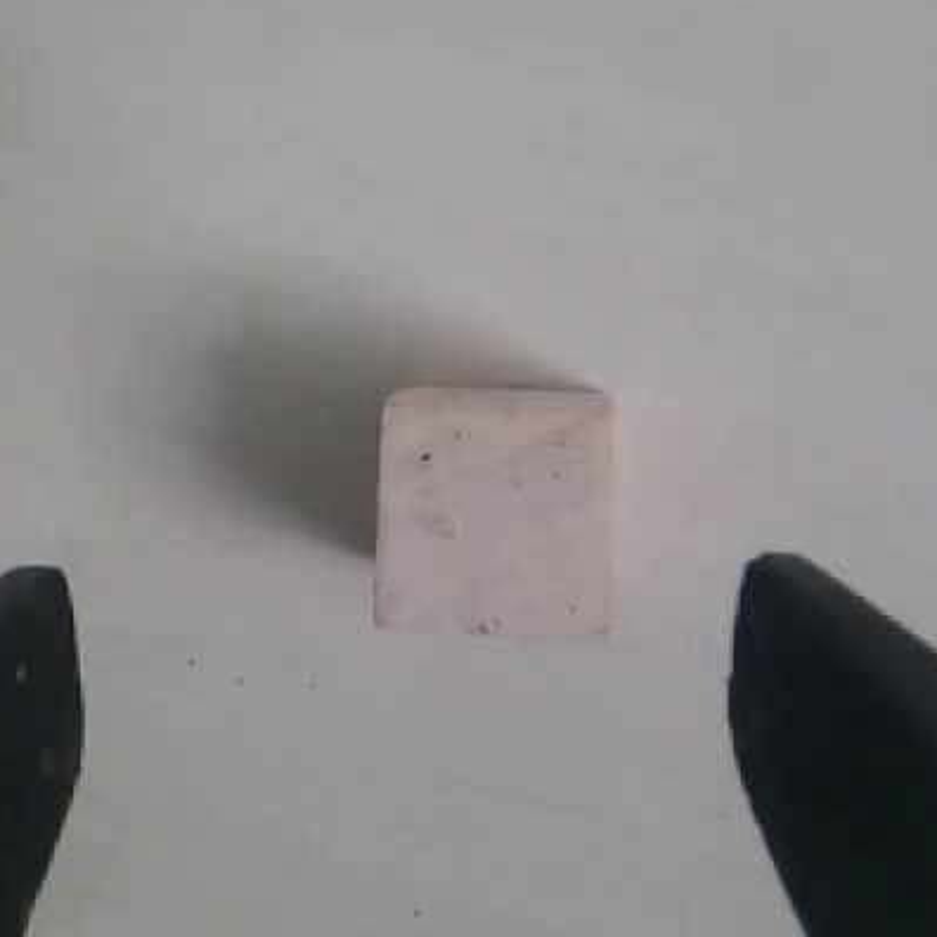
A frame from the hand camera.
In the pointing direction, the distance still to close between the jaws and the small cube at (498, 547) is 6.9 cm.
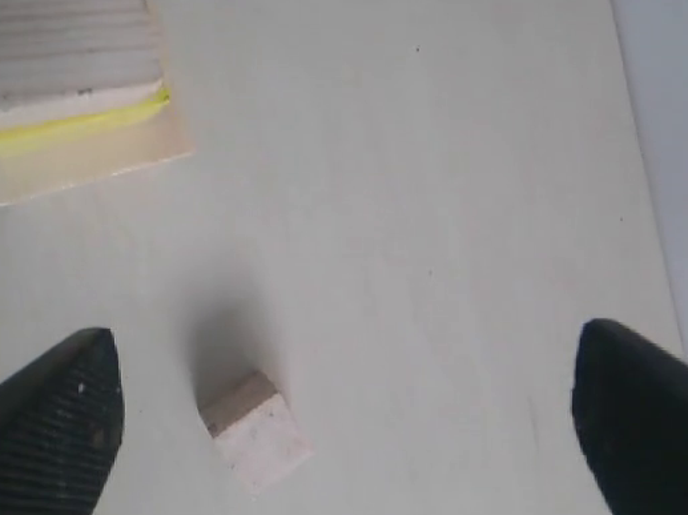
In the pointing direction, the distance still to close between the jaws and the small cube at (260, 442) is 16.5 cm.
